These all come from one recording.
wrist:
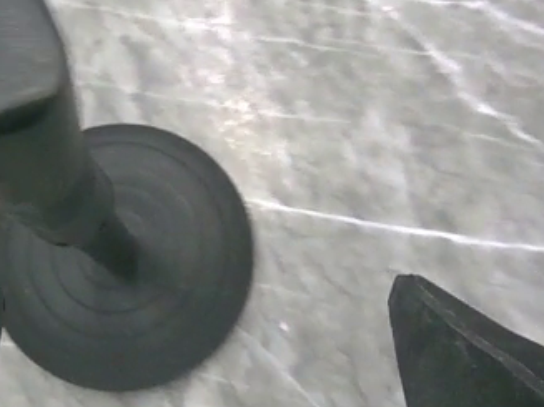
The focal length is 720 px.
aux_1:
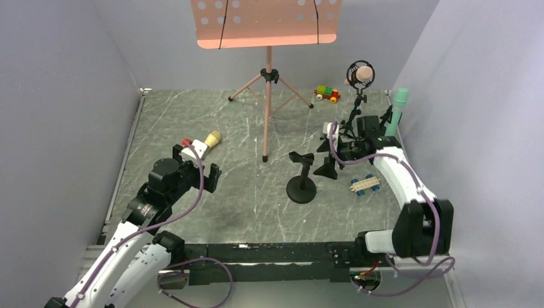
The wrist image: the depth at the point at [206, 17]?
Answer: 32.3 centimeters
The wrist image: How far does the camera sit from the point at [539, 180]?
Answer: 31.7 centimeters
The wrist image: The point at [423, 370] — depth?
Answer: 12.8 centimeters
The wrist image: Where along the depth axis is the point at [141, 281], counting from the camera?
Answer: 28.7 centimeters
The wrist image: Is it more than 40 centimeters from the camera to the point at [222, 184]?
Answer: no
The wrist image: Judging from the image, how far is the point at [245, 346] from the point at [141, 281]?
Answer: 5.0 centimeters
